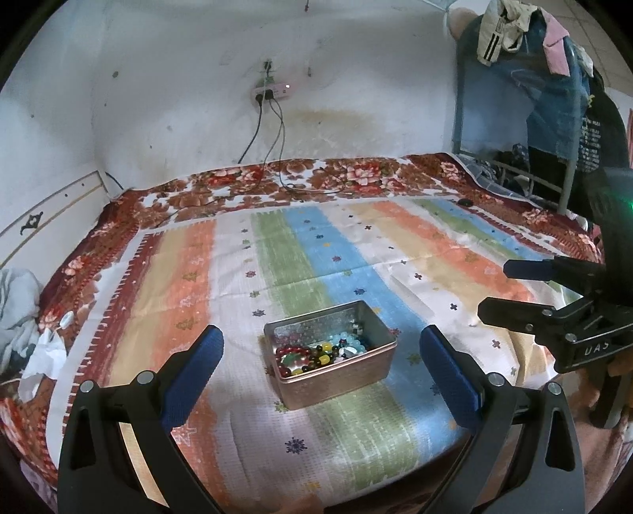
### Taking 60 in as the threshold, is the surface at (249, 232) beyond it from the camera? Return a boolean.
False

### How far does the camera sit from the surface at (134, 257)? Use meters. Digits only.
0.548

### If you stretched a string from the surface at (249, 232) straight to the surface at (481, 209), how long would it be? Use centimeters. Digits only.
96.4

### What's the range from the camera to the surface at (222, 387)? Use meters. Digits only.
0.268

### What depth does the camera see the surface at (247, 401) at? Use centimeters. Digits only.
25.5

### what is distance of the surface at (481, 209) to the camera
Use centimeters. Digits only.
90.0

